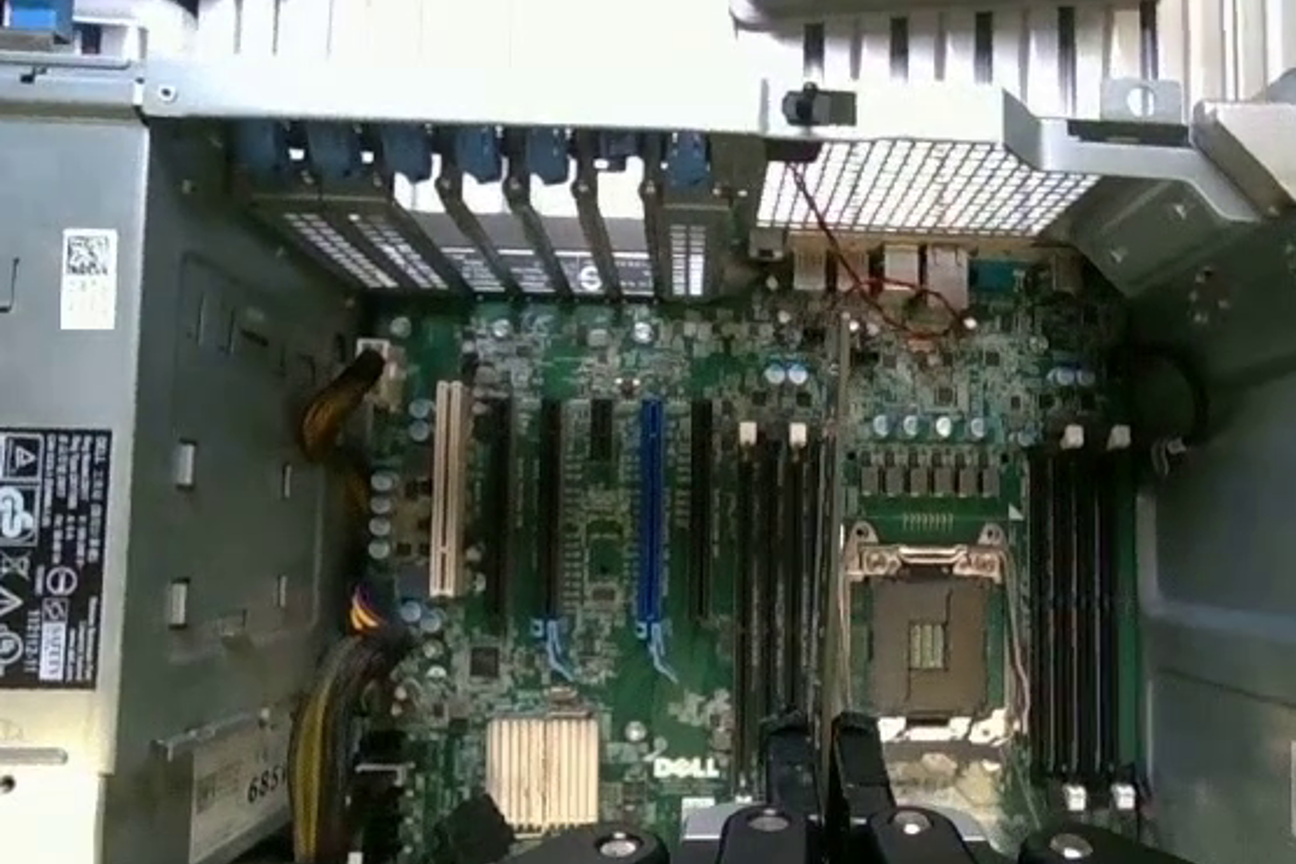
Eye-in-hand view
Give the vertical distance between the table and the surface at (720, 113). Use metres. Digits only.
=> 0.157
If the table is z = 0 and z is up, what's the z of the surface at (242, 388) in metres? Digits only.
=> 0.094
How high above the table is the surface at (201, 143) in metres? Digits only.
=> 0.133
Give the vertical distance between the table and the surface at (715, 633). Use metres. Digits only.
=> 0.000
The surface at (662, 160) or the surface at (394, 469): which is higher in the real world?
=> surface at (662, 160)
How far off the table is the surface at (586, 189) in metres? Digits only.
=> 0.117
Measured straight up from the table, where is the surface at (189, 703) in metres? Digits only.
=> 0.108
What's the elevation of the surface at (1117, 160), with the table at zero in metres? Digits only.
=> 0.141
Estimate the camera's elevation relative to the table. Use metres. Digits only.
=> 0.383
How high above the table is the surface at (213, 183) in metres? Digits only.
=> 0.124
